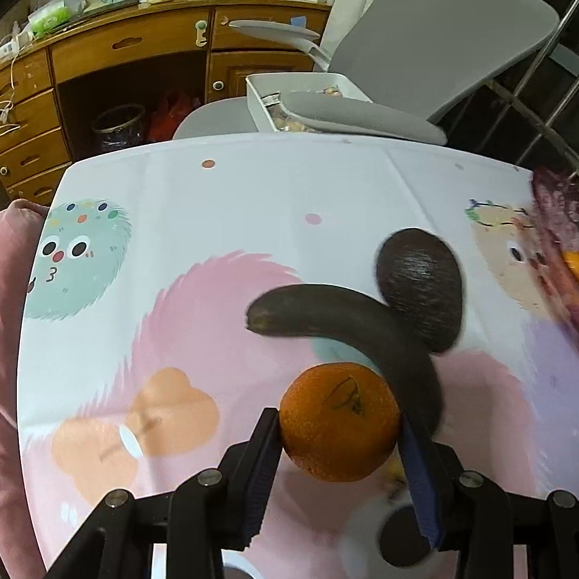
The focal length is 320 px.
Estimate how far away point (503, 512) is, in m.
0.059
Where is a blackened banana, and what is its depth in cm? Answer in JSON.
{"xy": [337, 326], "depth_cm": 18.1}
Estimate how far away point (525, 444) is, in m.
0.208
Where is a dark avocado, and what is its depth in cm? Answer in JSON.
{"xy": [419, 284], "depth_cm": 18.1}
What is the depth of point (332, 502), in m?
0.163
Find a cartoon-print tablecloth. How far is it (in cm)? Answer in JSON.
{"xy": [232, 216], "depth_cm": 22.6}
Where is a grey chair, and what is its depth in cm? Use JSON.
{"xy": [390, 69], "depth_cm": 47.6}
